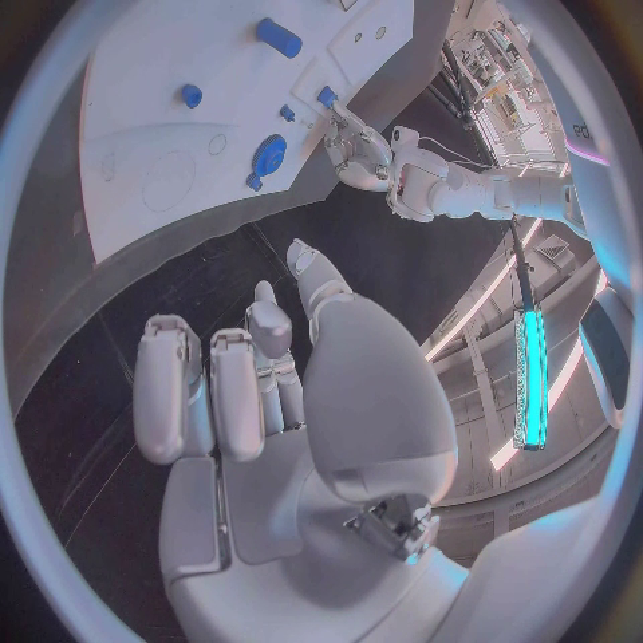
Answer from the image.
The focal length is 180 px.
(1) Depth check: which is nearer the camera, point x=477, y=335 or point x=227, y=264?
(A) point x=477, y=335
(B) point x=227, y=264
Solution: (B) point x=227, y=264
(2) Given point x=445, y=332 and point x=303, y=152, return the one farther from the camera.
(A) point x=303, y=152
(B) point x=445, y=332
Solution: (B) point x=445, y=332
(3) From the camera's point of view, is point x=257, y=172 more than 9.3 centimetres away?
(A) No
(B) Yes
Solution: (B) Yes
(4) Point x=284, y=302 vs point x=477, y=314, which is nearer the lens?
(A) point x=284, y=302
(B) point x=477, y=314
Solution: (A) point x=284, y=302
